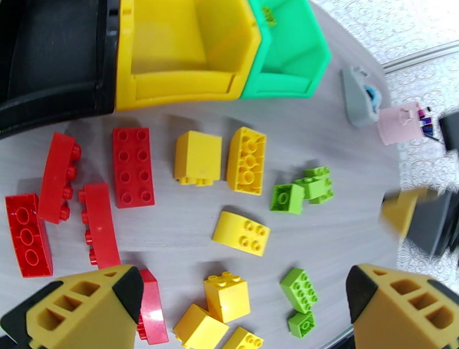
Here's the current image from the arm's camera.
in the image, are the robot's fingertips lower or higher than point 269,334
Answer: Higher
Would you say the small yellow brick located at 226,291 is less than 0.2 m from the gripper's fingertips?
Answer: Yep
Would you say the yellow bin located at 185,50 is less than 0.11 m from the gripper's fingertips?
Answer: Nope
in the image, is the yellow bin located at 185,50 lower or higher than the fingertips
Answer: Higher
